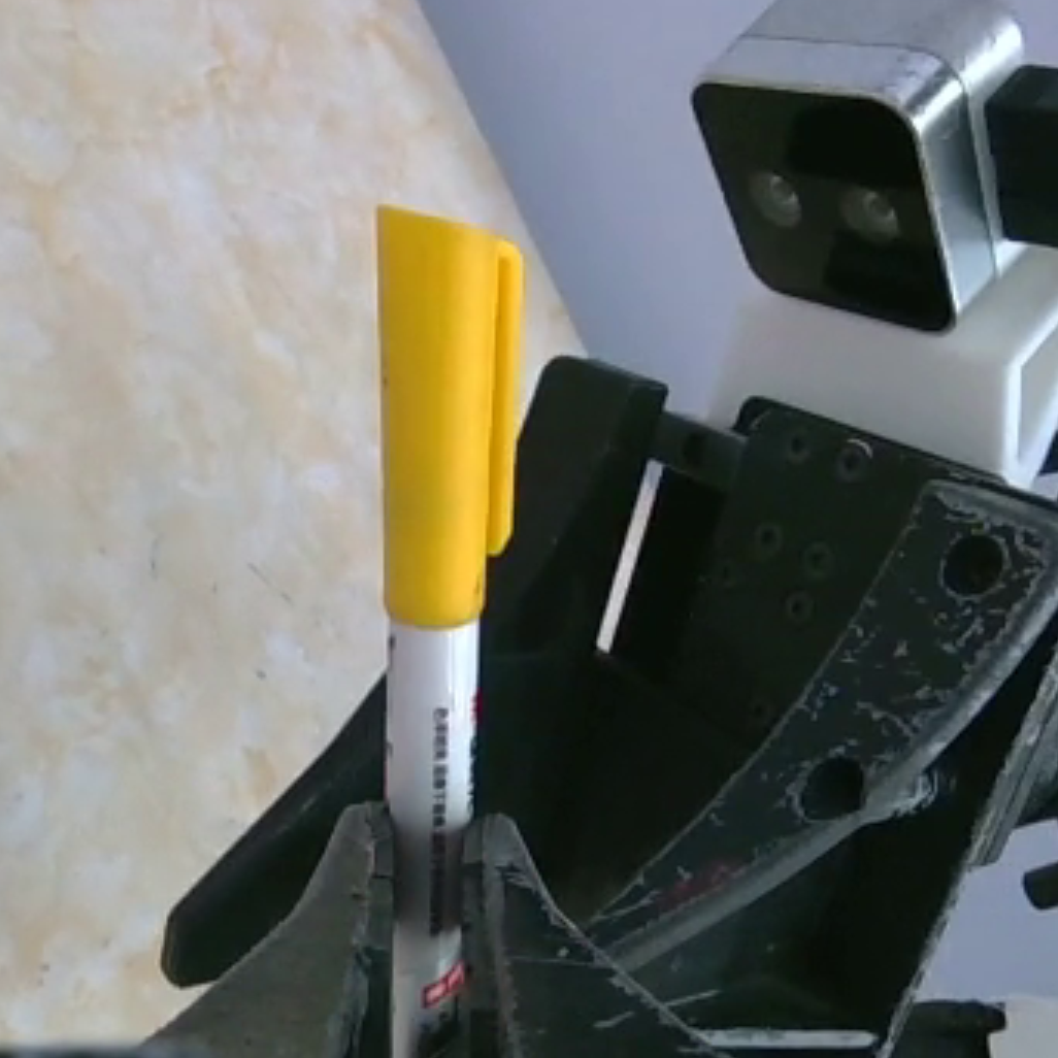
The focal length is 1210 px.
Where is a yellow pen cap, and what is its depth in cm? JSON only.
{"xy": [453, 276], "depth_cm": 11.1}
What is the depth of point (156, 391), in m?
0.443
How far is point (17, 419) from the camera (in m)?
0.388
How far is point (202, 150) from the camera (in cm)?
50.4
